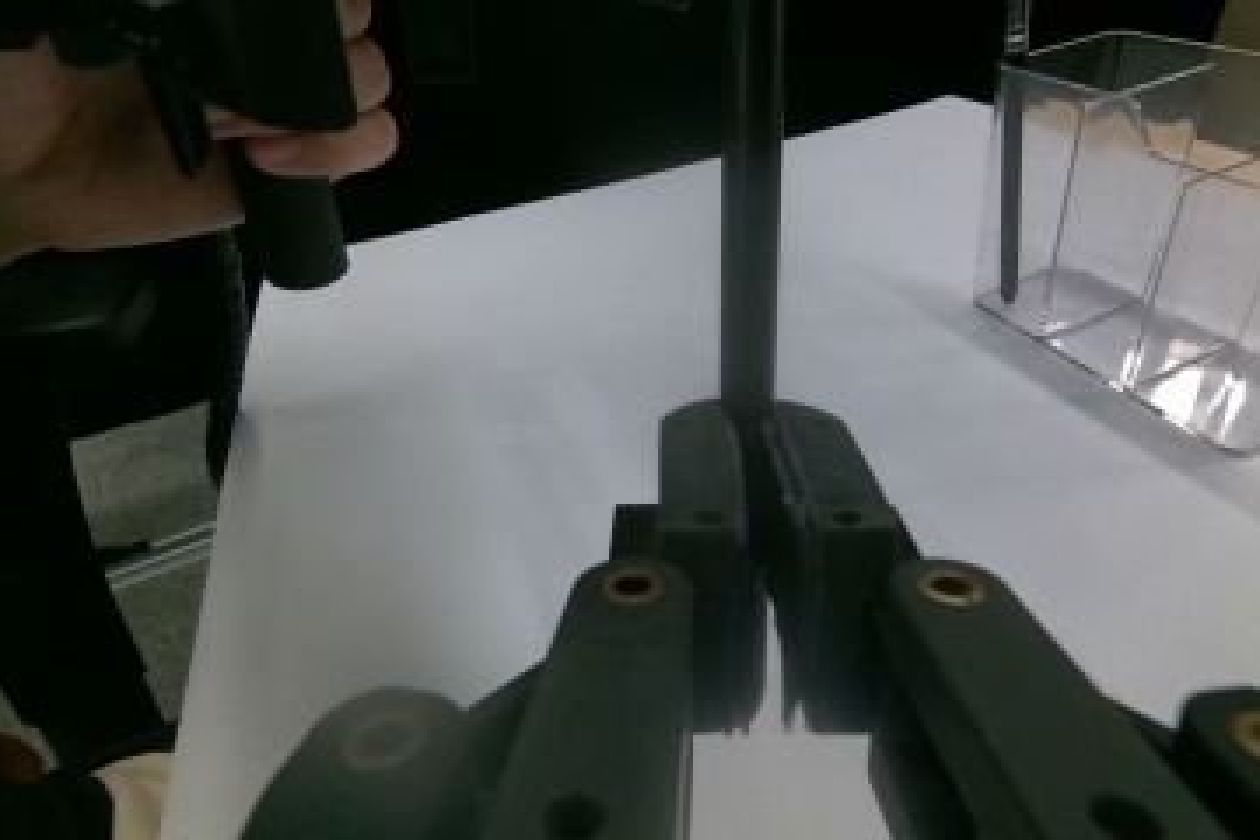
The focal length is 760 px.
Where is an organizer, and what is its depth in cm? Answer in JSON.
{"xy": [1202, 243], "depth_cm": 22.6}
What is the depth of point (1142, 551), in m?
0.220
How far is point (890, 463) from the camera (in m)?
0.263
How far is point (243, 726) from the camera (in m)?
0.212
